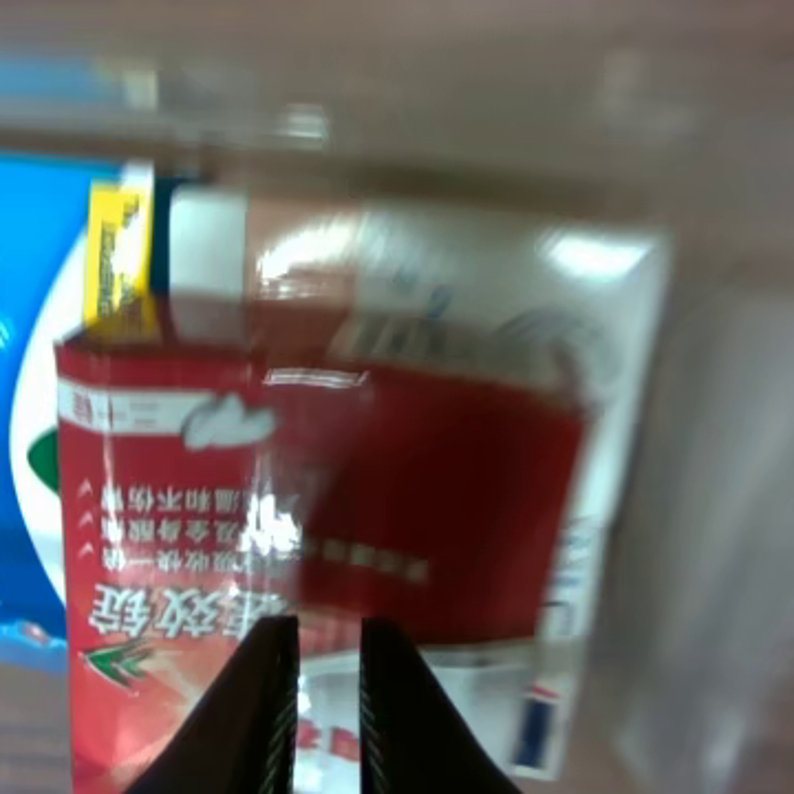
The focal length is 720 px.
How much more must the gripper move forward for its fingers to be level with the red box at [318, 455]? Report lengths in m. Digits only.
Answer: 0.008
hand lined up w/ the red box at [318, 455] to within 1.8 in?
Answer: Yep
